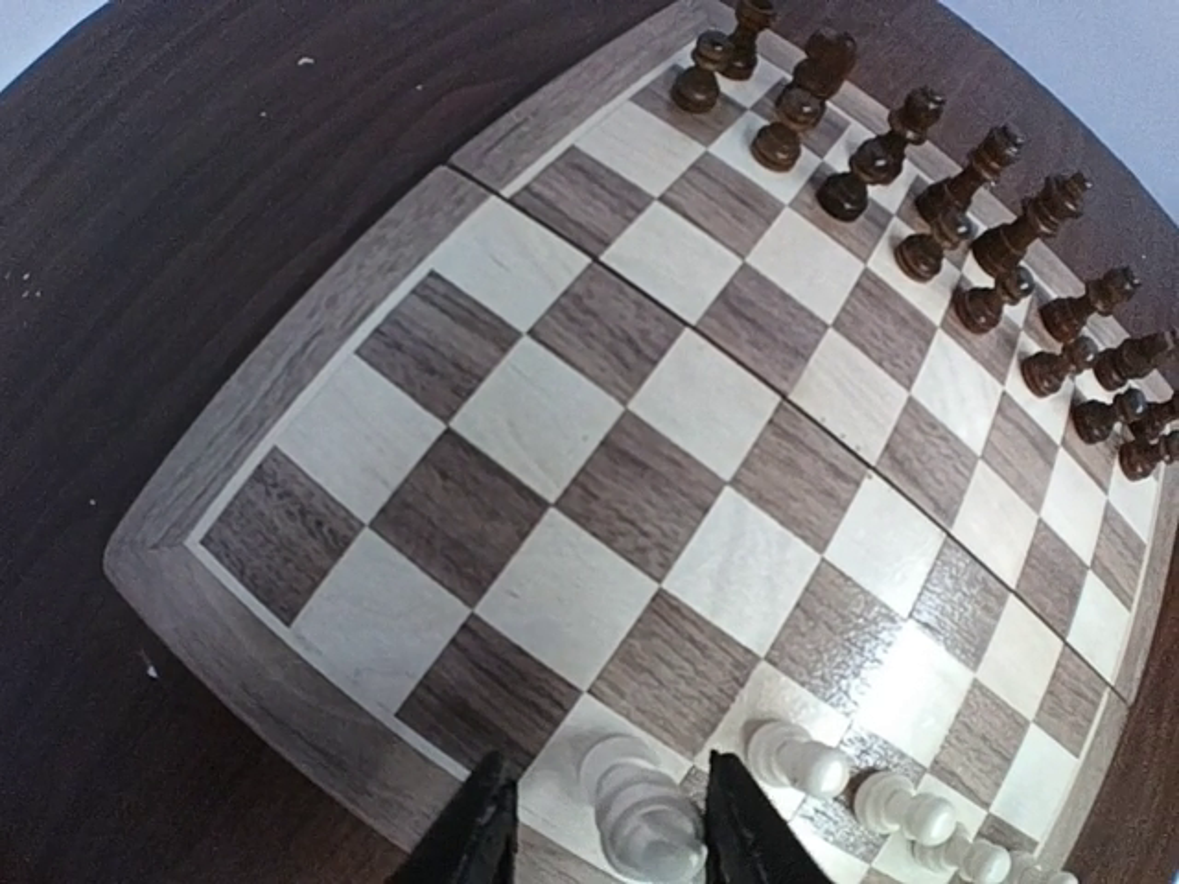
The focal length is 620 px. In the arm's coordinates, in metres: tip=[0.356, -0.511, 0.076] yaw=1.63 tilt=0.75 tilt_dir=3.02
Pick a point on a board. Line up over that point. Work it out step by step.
Board: pixel (619, 446)
Spot straight below the gripper: (608, 776)
Error right in the image ≈ 0.007 m
Error up in the image ≈ 0.070 m
Image right, in the arm's axes = (cos(yaw), sin(yaw)) = (cos(1.63), sin(1.63)) = (-0.059, 0.998)
Image up, in the arm's axes = (-sin(yaw), cos(yaw)) = (-0.998, -0.059)
Move = error right × image right + error up × image up = 0.007 × (-0.059, 0.998) + 0.070 × (-0.998, -0.059) = (-0.070, 0.003) m
Target = tip + move = (0.356, -0.511) + (-0.070, 0.003) = (0.286, -0.508) m
Distance to move = √((-0.070)² + 0.003²) = 0.070 m
Lined up before moving (within 0.02 m)? 0.070 ≥ 0.02, so no
